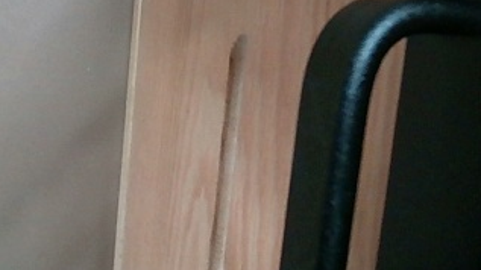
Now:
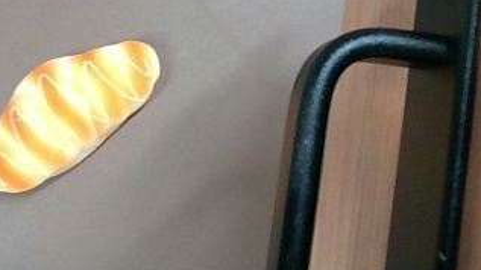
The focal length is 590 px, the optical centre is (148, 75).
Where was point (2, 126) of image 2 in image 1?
out of view
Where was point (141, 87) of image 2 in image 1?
out of view
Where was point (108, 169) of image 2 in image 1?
out of view
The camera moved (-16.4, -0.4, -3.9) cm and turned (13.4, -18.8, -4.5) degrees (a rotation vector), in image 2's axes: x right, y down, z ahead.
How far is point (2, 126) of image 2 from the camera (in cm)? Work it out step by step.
Same point in image 1: out of view, so can't triangulate
Depth ≈ 34.5 cm
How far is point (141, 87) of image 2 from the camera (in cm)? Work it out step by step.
Same point in image 1: out of view, so can't triangulate
Depth ≈ 35.0 cm
